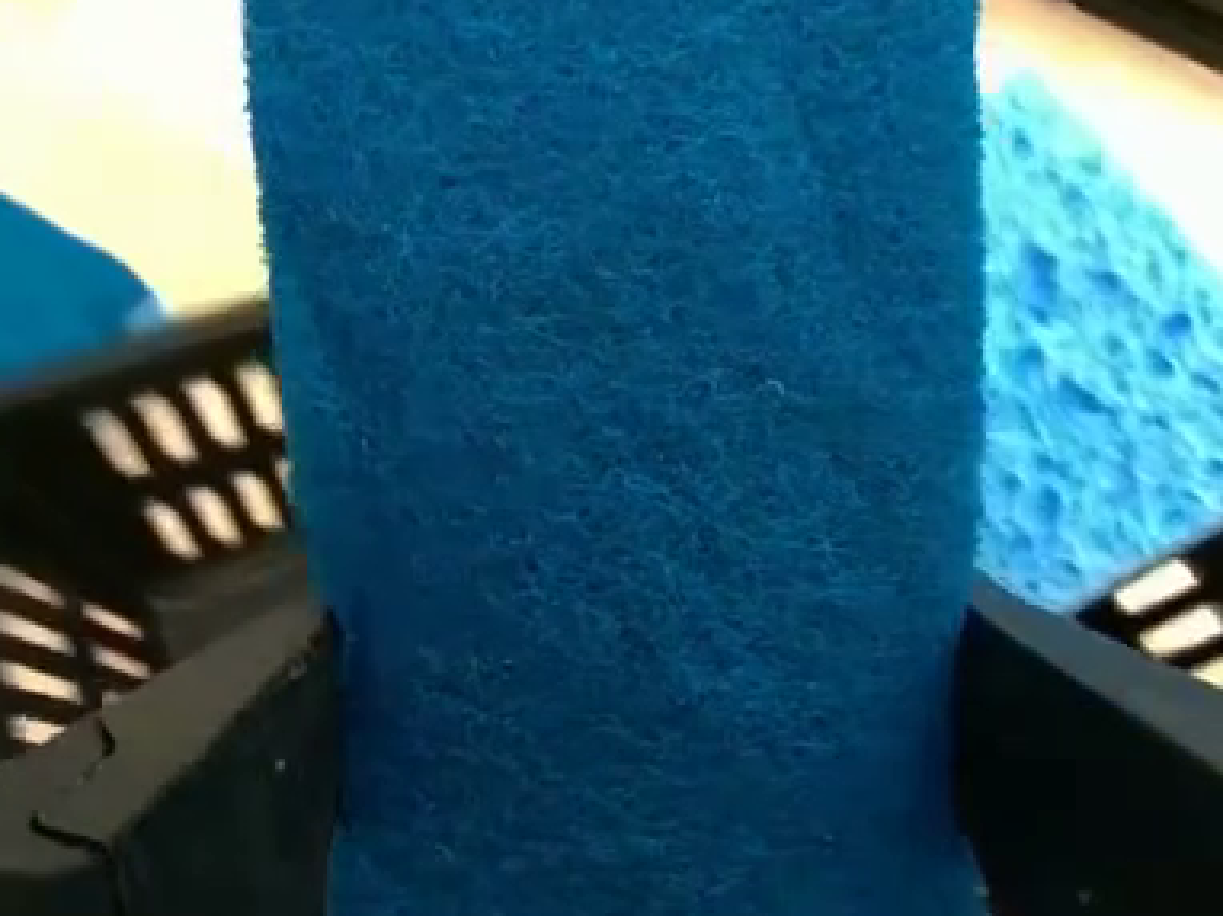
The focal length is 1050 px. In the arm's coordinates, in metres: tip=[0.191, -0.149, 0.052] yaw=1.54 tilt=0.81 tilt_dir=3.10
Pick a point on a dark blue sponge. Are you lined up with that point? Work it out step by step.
Dark blue sponge: pixel (632, 293)
Spot straight below the gripper: (656, 638)
Gap right in the image ~ -0.005 m
Gap up in the image ~ 0.016 m
Image right, in the arm's axes = (cos(yaw), sin(yaw)) = (cos(1.54), sin(1.54)) = (0.031, 1.000)
Image up, in the arm's axes = (-sin(yaw), cos(yaw)) = (-1.000, 0.031)
Move = gap right * image right + gap up * image up = -0.005 * (0.031, 1.000) + 0.016 * (-1.000, 0.031) = (-0.016, -0.005) m
Target = tip + move = (0.191, -0.149) + (-0.016, -0.005) = (0.175, -0.154) m
Length of the move = sqrt((-0.016)**2 + (-0.005)**2) = 0.017 m
Lined up (within 0.02 m)? 0.017 < 0.02, so yes
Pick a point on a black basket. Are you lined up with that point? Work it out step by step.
Black basket: pixel (97, 475)
Spot straight below the gripper: (656, 638)
Gap right in the image ~ -0.078 m
Gap up in the image ~ 0.034 m
Image right, in the arm's axes = (cos(yaw), sin(yaw)) = (cos(1.54), sin(1.54)) = (0.031, 1.000)
Image up, in the arm's axes = (-sin(yaw), cos(yaw)) = (-1.000, 0.031)
Move = gap right * image right + gap up * image up = -0.078 * (0.031, 1.000) + 0.034 * (-1.000, 0.031) = (-0.036, -0.077) m
Target = tip + move = (0.191, -0.149) + (-0.036, -0.077) = (0.155, -0.226) m
Length of the move = sqrt((-0.036)**2 + (-0.077)**2) = 0.085 m
Lined up (within 0.02 m)? 0.085 >= 0.02, so no
